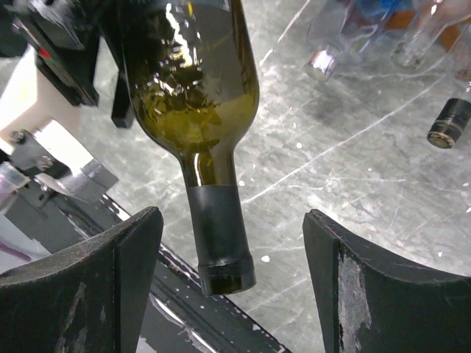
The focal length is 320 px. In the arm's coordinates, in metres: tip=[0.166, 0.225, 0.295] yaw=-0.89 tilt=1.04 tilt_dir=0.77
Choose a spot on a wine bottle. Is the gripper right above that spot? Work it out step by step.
Wine bottle: pixel (430, 27)
Where the gripper would land: (241, 216)
Gap right in the image ≈ 0.158 m
Gap up in the image ≈ 0.177 m
Image right, in the arm's axes = (cos(yaw), sin(yaw)) = (cos(-0.89), sin(-0.89)) = (0.629, -0.777)
Image up, in the arm's axes = (-sin(yaw), cos(yaw)) = (0.777, 0.629)
Move = gap right × image right + gap up × image up = 0.158 × (0.629, -0.777) + 0.177 × (0.777, 0.629) = (0.237, -0.011) m
New position = tip + move = (0.166, 0.225) + (0.237, -0.011) = (0.403, 0.214) m
Distance to move = √(0.237² + (-0.011)²) = 0.237 m
Lined up (within 0.02 m)? 0.237 ≥ 0.02, so no
